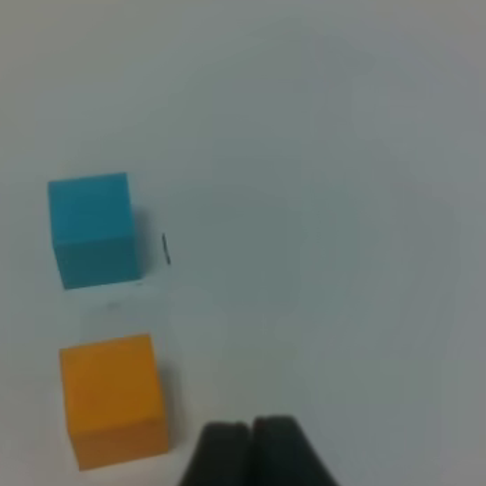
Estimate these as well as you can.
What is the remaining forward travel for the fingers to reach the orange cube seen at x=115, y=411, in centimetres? 20 centimetres.
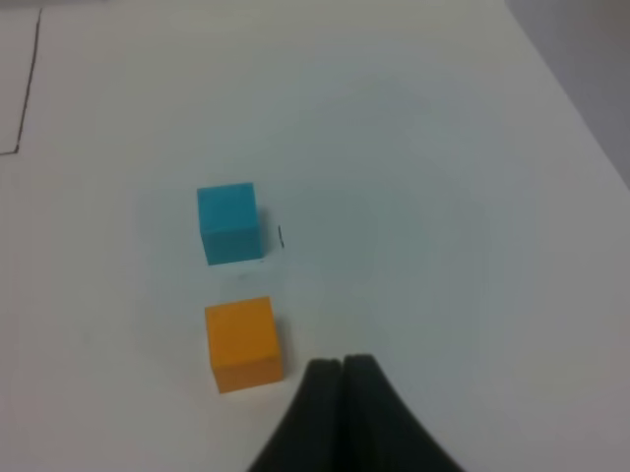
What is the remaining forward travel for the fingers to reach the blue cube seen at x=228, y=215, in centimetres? 28 centimetres.
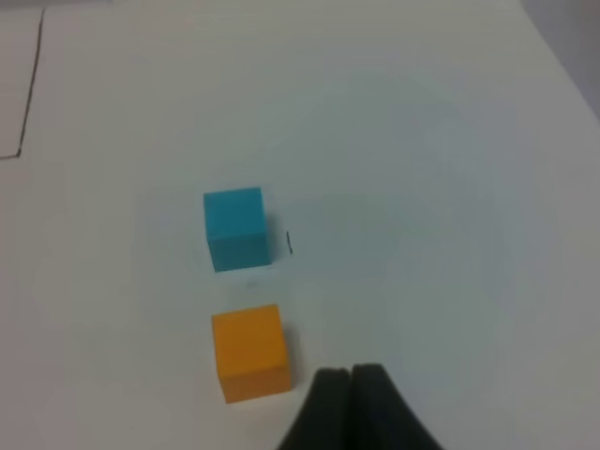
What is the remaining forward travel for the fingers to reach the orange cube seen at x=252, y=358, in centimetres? 20 centimetres.
